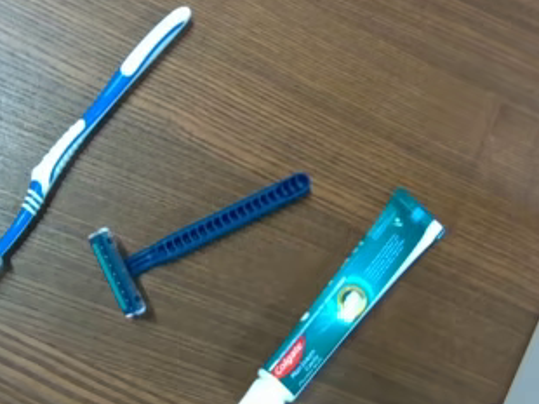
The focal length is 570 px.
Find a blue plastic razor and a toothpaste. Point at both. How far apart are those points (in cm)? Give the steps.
Blue plastic razor: at (122, 269), depth ≈ 26.8 cm
Toothpaste: at (407, 230), depth ≈ 29.5 cm
Gap in the image plane ≈ 14.6 cm
Depth gap = 29.5 - 26.8 = 2.7 cm
Distance = √(gap in the image plane² + depth gap²) = √(14.6² + 2.7²) = 14.8 cm
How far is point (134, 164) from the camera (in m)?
0.285
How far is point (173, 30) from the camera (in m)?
0.282
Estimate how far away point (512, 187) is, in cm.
31.5
